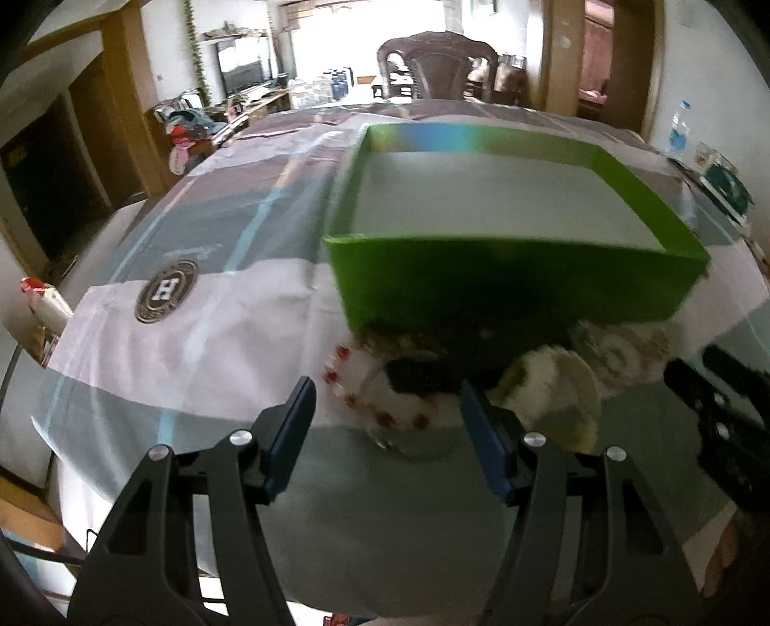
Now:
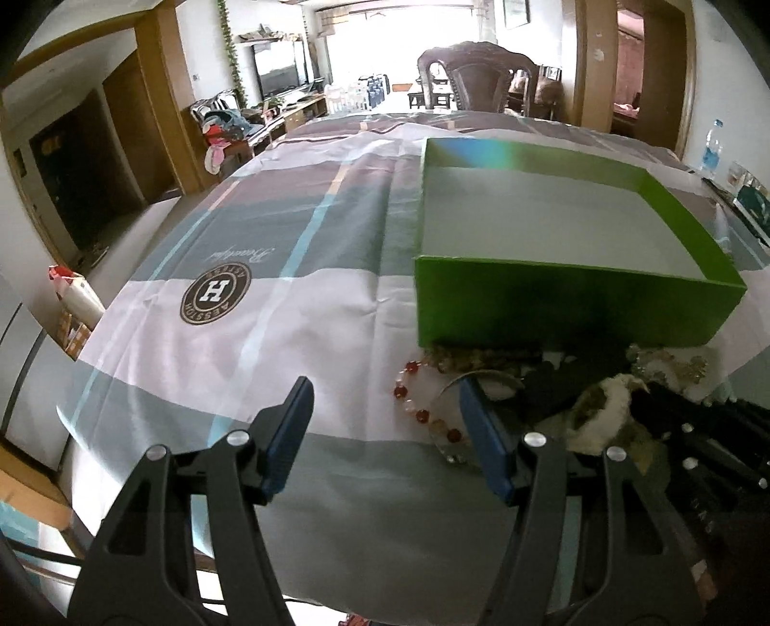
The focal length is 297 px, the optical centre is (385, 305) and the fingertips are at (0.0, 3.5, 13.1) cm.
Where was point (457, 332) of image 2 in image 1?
[386, 313]
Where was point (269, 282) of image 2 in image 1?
[214, 277]
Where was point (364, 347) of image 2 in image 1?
[297, 334]
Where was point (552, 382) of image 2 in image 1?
[476, 359]
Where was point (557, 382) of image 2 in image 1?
[480, 359]
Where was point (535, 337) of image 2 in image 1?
[472, 316]
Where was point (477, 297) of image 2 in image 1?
[404, 277]
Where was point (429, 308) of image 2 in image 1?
[354, 291]
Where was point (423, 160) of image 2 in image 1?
[360, 147]
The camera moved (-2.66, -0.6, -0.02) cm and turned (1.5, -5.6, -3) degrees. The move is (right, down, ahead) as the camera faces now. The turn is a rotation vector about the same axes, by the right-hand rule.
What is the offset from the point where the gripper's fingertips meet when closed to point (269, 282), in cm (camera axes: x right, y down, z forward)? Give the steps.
Match in image 1: (214, 277)
Lens distortion: too large to triangulate
Depth by eye ~ 25.1 cm
Right of the camera ~ -10.4 cm
Down from the camera ~ -2.1 cm
From the fingertips = (right, down, depth) - fingertips = (-10.4, -2.1, 25.1) - (0.0, 3.5, 13.1) = (-10.4, -5.6, 12.0) cm
Between the fingers? no
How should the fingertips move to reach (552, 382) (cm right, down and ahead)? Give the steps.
Match in image 1: (476, 359)
Lens distortion: too large to triangulate
Depth by eye ~ 13.8 cm
Right of the camera ~ 9.0 cm
Down from the camera ~ 4.2 cm
From the fingertips = (right, down, depth) - fingertips = (9.0, 4.2, 13.8) - (0.0, 3.5, 13.1) = (9.0, 0.7, 0.7) cm
Between the fingers? no
